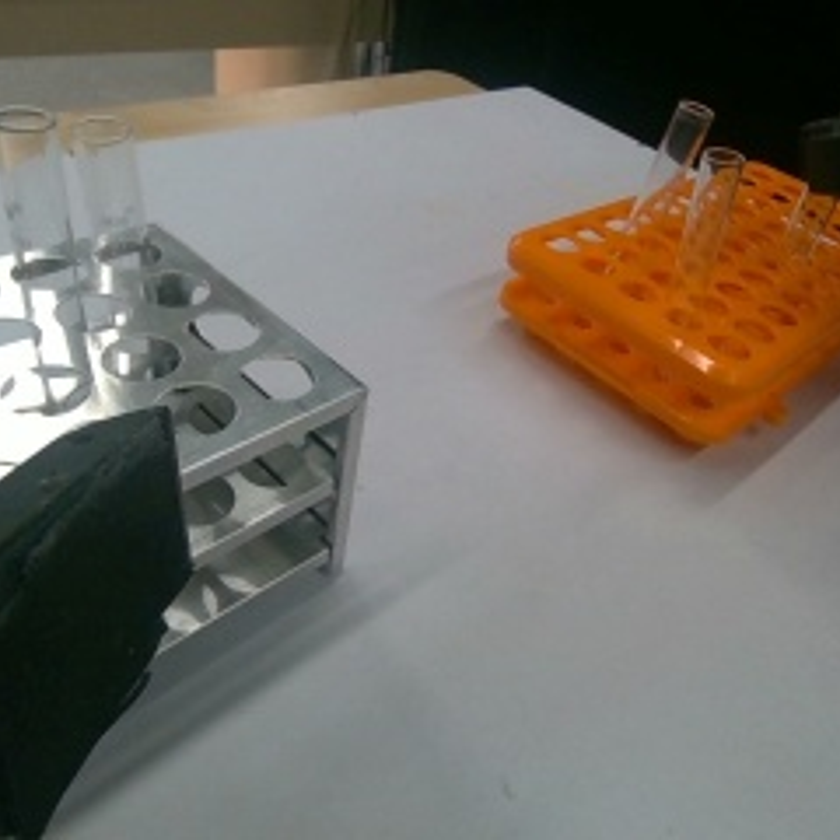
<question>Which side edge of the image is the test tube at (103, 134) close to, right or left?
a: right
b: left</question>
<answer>b: left</answer>
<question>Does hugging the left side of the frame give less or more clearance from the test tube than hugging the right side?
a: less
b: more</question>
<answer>a: less</answer>
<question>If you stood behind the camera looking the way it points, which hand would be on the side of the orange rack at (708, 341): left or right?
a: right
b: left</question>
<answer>a: right</answer>
